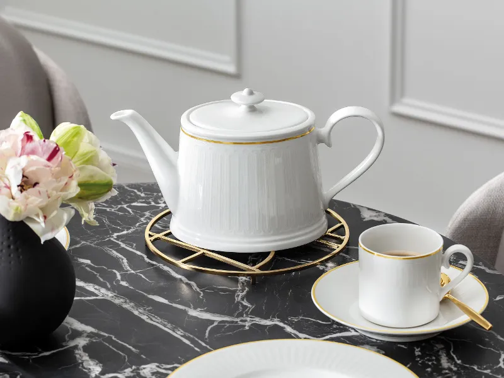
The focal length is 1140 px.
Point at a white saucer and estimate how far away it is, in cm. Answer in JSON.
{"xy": [349, 313], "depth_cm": 86.5}
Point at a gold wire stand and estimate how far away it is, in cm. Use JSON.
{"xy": [241, 266], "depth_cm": 93.9}
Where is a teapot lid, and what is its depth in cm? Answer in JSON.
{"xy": [247, 120], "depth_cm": 95.3}
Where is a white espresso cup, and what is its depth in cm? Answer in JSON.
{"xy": [404, 273], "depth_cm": 82.9}
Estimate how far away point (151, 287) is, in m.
0.923
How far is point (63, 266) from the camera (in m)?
0.844
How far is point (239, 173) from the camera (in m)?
0.935
